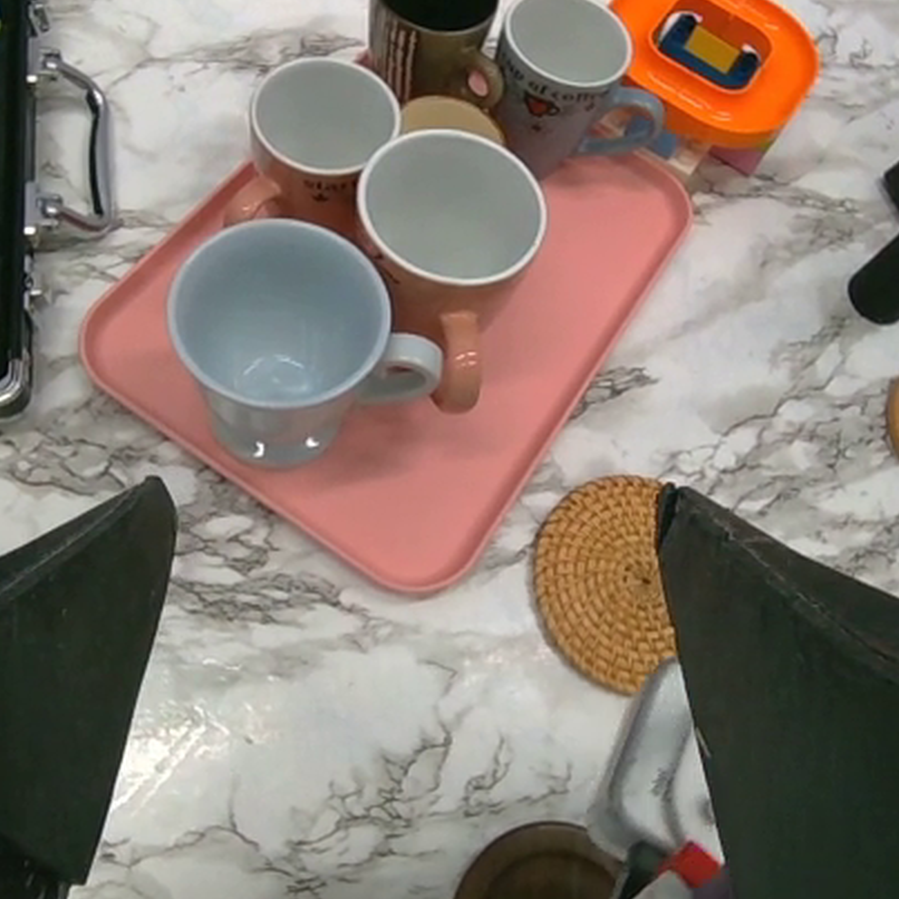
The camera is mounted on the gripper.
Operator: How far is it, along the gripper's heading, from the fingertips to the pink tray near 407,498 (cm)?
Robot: Approximately 15.2 centimetres.
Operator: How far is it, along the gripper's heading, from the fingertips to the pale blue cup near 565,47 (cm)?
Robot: Approximately 36.3 centimetres.
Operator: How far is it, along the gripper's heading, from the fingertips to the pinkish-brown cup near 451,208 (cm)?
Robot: Approximately 24.3 centimetres.
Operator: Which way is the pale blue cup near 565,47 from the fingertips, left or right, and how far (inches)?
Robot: Right by 2.7 inches.
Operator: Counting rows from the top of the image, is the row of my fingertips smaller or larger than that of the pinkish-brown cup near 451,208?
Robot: Larger.
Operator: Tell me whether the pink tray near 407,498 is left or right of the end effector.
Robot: Left.
